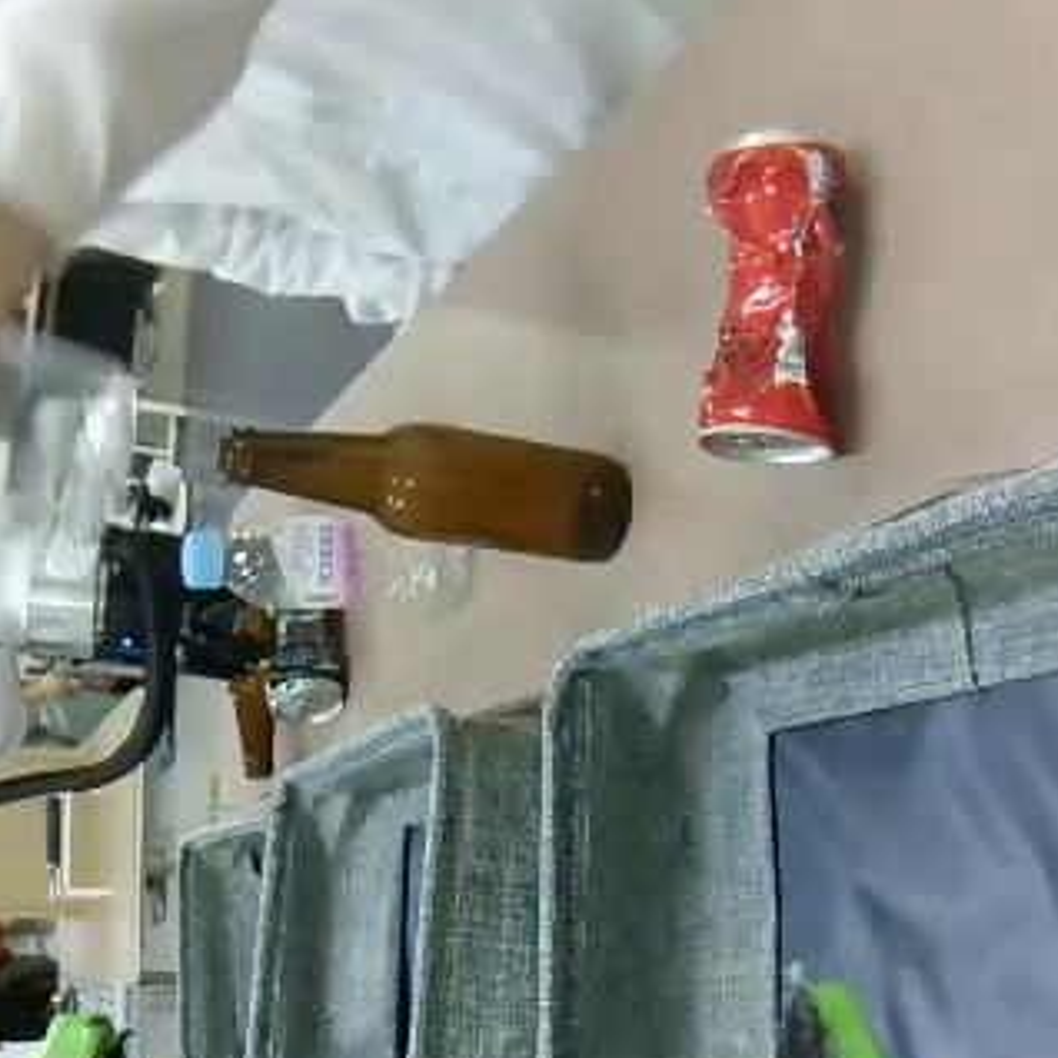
For the brown bottle at pixel (444, 484), the width is 51 mm.
Between the red can at pixel (776, 184) and the brown bottle at pixel (444, 484), the object deeper in the scene is the brown bottle.
In the real scene, the brown bottle at pixel (444, 484) and the red can at pixel (776, 184) are separated by 192 mm, point to point.
